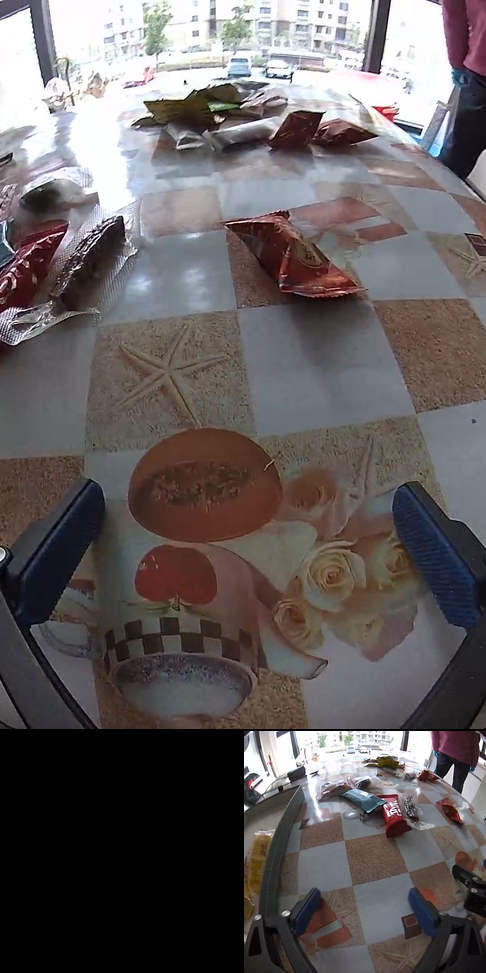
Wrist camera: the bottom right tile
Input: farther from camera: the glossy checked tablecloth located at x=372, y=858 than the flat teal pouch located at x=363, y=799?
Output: No
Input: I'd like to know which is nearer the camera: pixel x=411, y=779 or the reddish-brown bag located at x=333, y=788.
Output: Closer: the reddish-brown bag located at x=333, y=788
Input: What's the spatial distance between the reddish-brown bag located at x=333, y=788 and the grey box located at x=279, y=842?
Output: Somewhere around 149 mm.
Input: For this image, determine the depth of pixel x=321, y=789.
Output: It's 217 mm away.
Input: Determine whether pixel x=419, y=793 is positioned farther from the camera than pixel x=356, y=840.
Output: Yes
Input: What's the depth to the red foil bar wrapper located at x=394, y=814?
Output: Approximately 148 mm.
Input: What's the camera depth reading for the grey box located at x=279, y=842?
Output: I'd say 124 mm.
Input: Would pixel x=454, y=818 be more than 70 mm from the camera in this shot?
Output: Yes
